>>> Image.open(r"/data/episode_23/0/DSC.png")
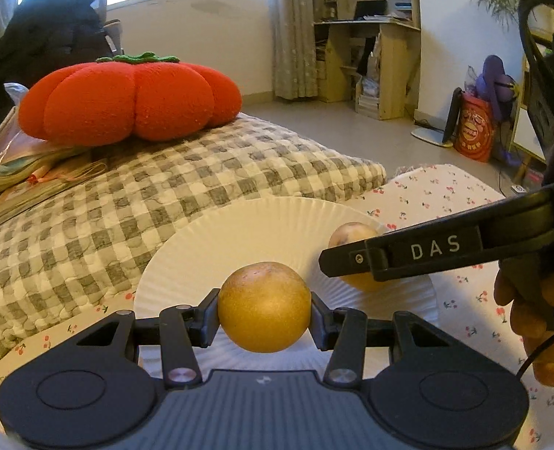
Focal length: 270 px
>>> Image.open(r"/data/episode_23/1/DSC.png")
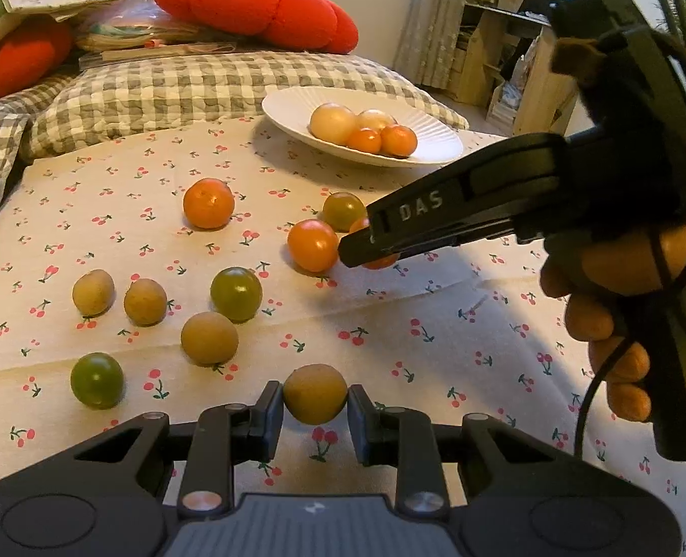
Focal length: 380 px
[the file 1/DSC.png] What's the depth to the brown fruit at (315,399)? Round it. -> Approximately 13cm
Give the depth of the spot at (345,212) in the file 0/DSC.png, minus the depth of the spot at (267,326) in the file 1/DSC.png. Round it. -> 4cm
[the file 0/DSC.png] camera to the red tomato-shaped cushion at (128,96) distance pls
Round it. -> Approximately 25cm
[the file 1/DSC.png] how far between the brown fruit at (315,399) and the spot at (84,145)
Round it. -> Approximately 39cm
